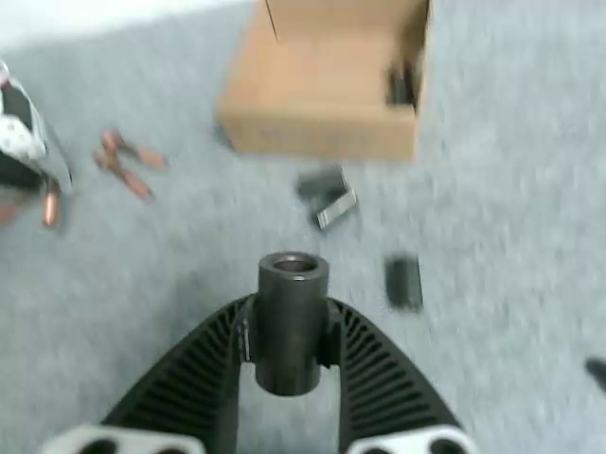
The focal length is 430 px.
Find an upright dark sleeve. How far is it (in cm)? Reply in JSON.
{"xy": [293, 316], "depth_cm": 11.2}
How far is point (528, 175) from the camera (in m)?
0.30
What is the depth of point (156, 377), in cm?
8.8
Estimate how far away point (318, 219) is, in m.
0.31
